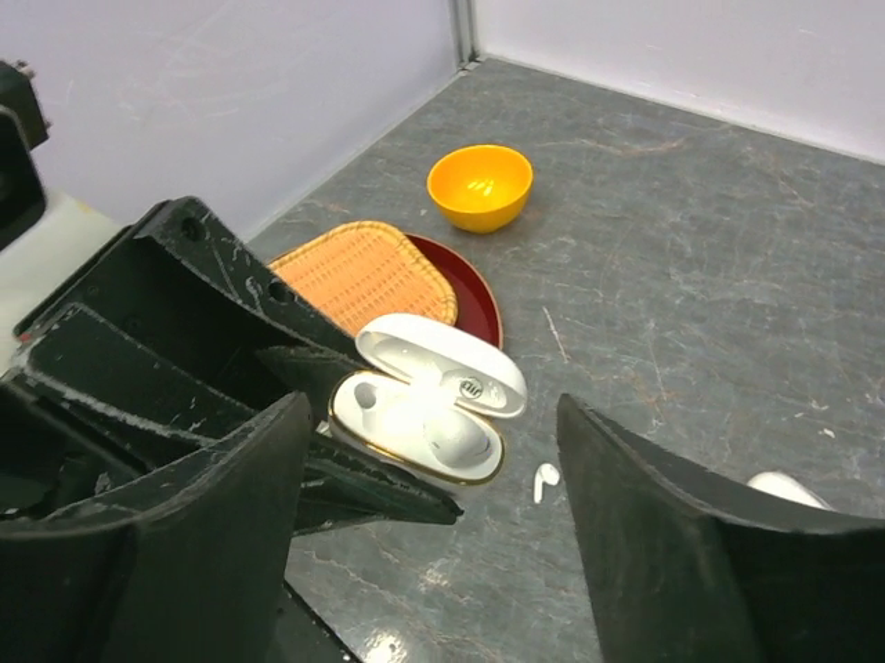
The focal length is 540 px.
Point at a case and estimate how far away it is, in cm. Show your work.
Pixel: (419, 415)
Edge pixels: (399, 464), (461, 332)
Span in the image = √((461 − 399)² + (464 − 332)²) = 146 px
Real span ≈ 4.2 cm
Depth = focal length × real span ÷ span in the image = 540 × 4.2 ÷ 146 = 15.5 cm
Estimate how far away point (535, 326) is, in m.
0.520
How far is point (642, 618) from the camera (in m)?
0.090
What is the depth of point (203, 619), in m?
0.083
